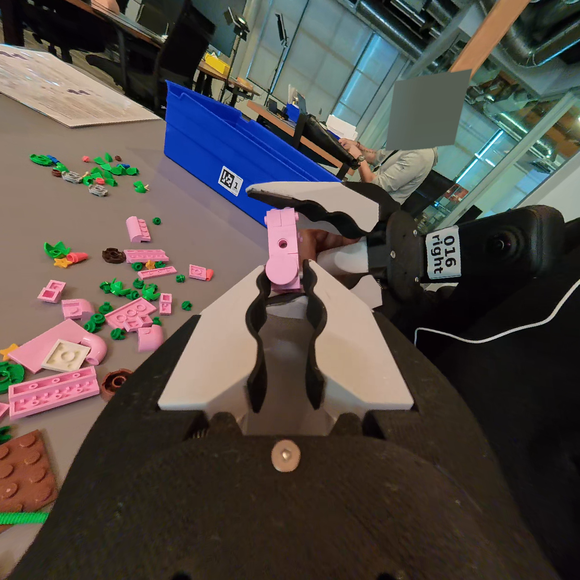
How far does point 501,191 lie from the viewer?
143.82 inches

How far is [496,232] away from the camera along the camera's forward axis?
0.157m

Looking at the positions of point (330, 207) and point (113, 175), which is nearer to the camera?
point (330, 207)

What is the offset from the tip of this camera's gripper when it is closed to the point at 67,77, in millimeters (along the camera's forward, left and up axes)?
(292, 408, 374)

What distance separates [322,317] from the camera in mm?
96

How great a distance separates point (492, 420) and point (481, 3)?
4.404m

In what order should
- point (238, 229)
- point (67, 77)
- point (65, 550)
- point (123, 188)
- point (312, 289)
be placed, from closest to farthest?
point (65, 550) < point (312, 289) < point (123, 188) < point (238, 229) < point (67, 77)

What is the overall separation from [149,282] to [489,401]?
11.63 inches

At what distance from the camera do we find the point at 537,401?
0.564ft

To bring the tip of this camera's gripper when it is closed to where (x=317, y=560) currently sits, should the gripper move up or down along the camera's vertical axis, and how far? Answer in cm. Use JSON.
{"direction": "down", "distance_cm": 5.7}

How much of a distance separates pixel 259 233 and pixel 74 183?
220 millimetres

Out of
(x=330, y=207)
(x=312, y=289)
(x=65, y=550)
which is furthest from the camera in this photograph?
(x=330, y=207)

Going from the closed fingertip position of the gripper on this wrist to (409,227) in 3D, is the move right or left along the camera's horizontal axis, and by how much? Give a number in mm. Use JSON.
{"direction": "right", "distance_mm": 98}

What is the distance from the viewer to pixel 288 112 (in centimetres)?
209.6

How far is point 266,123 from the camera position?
1600 mm

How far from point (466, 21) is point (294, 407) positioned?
15.052ft

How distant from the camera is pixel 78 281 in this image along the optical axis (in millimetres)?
179

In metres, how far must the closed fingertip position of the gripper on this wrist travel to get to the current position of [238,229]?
0.232

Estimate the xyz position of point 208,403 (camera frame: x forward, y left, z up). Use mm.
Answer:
(64, 21, -30)

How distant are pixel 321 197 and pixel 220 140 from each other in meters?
0.304

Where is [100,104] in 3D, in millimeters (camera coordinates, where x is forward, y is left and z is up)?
(429, 334, 327)

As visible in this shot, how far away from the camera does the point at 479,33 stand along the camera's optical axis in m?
1.921

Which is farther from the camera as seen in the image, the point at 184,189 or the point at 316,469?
the point at 184,189

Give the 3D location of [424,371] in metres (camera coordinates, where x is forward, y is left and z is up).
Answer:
(0.073, -0.040, -0.024)

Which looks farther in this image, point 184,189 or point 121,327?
point 184,189

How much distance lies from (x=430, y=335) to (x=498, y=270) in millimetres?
152

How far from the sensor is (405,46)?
14.527 ft
